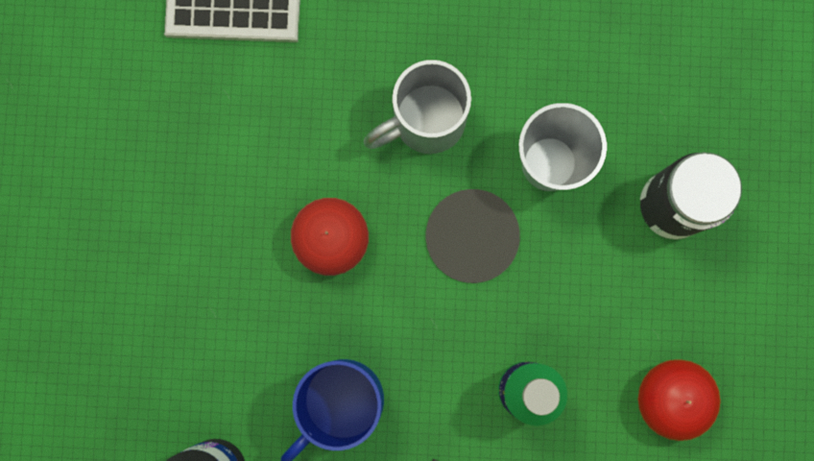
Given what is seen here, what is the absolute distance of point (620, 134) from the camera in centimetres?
118.0

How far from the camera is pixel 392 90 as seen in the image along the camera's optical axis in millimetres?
1185

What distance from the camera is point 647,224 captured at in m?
1.163

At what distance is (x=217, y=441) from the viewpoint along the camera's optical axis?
1132 millimetres

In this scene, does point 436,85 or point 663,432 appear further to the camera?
point 436,85

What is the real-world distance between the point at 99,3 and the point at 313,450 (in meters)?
0.490

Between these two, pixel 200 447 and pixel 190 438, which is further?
pixel 190 438

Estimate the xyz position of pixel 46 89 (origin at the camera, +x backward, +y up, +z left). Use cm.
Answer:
(-118.7, 13.9, 35.6)

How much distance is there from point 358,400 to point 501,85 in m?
0.338

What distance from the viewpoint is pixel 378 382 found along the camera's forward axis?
112.1cm

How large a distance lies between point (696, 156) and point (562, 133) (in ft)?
0.495

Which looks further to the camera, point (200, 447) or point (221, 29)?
point (221, 29)

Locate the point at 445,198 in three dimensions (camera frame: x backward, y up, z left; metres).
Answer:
(-1.171, 0.031, -0.038)

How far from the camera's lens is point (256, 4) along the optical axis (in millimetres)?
1176

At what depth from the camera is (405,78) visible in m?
1.098

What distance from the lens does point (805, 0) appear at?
3.906 feet

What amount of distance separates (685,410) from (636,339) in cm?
9.9
